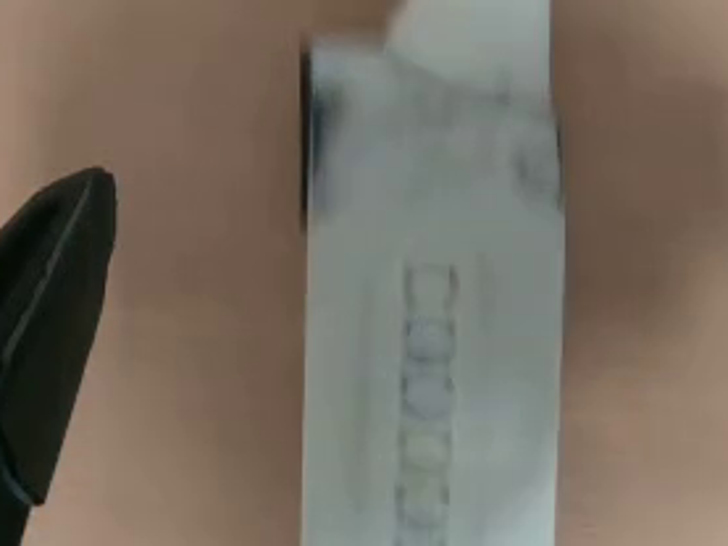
The spot at pixel (93, 182) or the spot at pixel (526, 179): which one is nearer the camera? the spot at pixel (93, 182)
How far off is the spot at pixel (93, 182) from the spot at pixel (211, 156)? 3.6 centimeters
How far back from the lens is the spot at pixel (458, 392)? 13.3 centimeters
depth from camera for the spot at pixel (211, 156) 14.9 centimeters
quick q: the spot at pixel (445, 434) under 9 centimeters from the cam? True or false? false
Guess how far the spot at pixel (613, 300) is from the lens. 14.6 centimeters
Tell me how far into the scene the spot at pixel (166, 313) sits, measured from the camera. 14.7 centimeters
dist the spot at pixel (445, 434) to the spot at pixel (613, 300)? 3.9 centimeters
